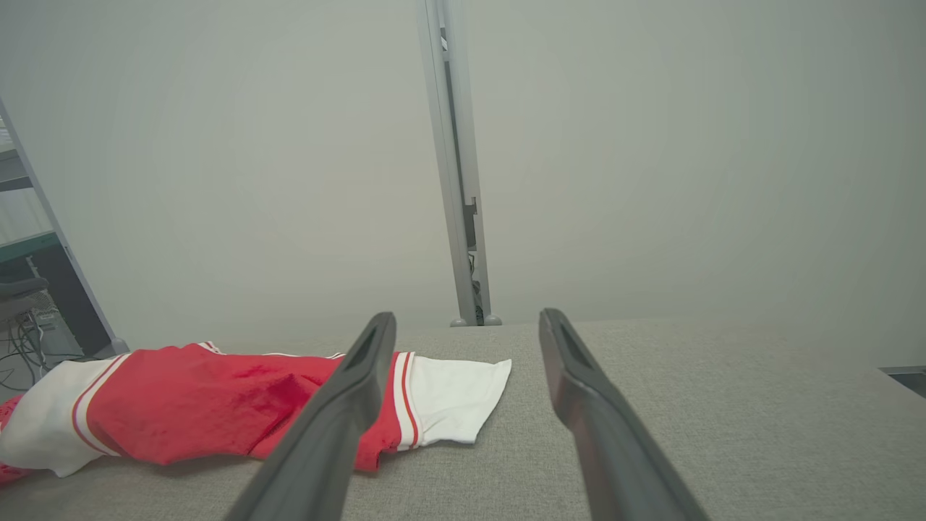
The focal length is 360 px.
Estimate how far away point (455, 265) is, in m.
0.734
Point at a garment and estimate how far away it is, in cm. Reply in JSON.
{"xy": [165, 406], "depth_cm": 27.4}
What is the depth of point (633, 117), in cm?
59.6
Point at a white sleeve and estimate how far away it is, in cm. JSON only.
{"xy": [458, 386], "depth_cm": 34.2}
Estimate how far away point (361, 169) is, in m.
0.681
